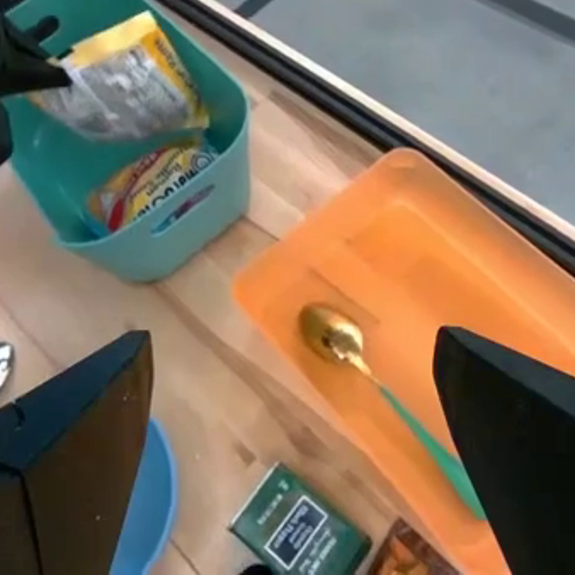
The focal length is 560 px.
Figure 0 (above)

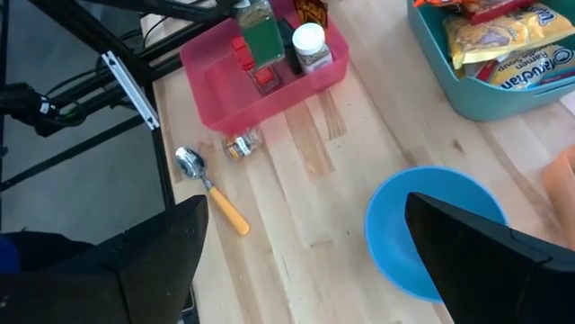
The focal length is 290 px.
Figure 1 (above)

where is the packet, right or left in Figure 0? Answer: left
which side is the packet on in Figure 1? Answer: right
